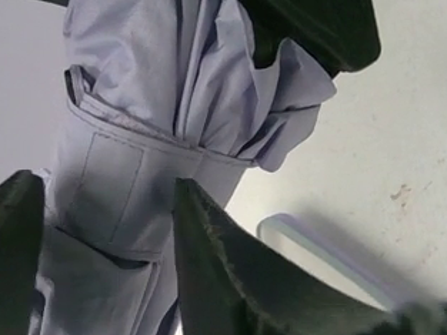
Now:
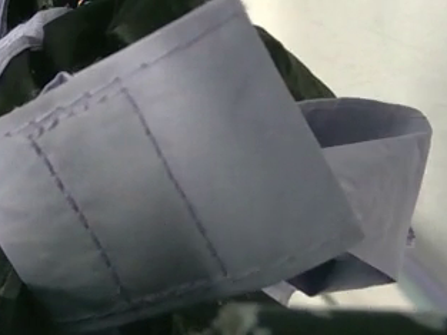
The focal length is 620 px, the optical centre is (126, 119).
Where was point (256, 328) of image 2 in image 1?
on the gripper
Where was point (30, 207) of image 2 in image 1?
moved
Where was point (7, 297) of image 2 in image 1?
on the gripper
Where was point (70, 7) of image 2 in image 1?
moved
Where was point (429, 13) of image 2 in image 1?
[414, 109]
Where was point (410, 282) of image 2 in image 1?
out of view
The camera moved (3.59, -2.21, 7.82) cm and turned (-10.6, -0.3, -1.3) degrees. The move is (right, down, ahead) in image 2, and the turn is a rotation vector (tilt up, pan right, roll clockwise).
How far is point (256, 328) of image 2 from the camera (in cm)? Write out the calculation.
In image 1: it moves with the camera, so can't triangulate
Depth ≈ 3.3 cm
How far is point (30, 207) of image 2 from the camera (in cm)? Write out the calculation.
In image 1: it moved, so can't triangulate
Depth ≈ 7.9 cm
